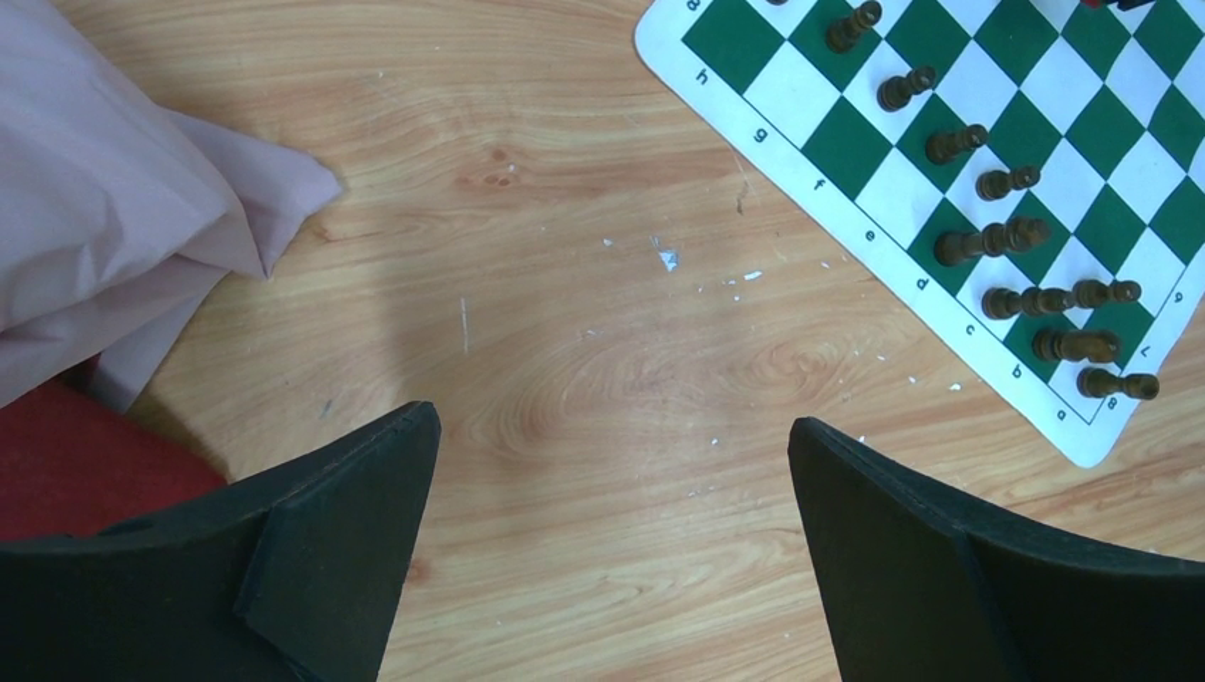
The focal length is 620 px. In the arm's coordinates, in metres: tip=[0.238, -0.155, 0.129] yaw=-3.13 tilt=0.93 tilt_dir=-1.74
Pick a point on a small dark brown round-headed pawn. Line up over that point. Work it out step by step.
Small dark brown round-headed pawn: at (947, 145)
Spot straight below the gripper: (549, 398)
Offset right in the picture ≈ 0.189 m
Offset up in the picture ≈ 0.125 m
Picture right, in the arm's axes = (cos(yaw), sin(yaw)) = (cos(-3.13), sin(-3.13)) = (-1.000, -0.012)
Picture up, in the arm's axes = (-sin(yaw), cos(yaw)) = (0.012, -1.000)
Move = offset right * picture right + offset up * picture up = 0.189 * (-1.000, -0.012) + 0.125 * (0.012, -1.000) = (-0.188, -0.127) m
Goal = tip + move = (0.238, -0.155) + (-0.188, -0.127) = (0.050, -0.282) m
Distance to move = sqrt((-0.188)^2 + (-0.127)^2) = 0.227 m
Already lined up (within 0.02 m)? 0.227 >= 0.02, so no
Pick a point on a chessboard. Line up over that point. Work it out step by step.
Chessboard: at (1073, 77)
Spot straight below the gripper: (549, 398)
Offset right in the picture ≈ 0.278 m
Offset up in the picture ≈ 0.174 m
Picture right, in the arm's axes = (cos(yaw), sin(yaw)) = (cos(-3.13), sin(-3.13)) = (-1.000, -0.012)
Picture up, in the arm's axes = (-sin(yaw), cos(yaw)) = (0.012, -1.000)
Move = offset right * picture right + offset up * picture up = 0.278 * (-1.000, -0.012) + 0.174 * (0.012, -1.000) = (-0.276, -0.177) m
Goal = tip + move = (0.238, -0.155) + (-0.276, -0.177) = (-0.038, -0.332) m
Distance to move = sqrt((-0.276)^2 + (-0.177)^2) = 0.328 m
Already lined up (within 0.02 m)? 0.328 >= 0.02, so no
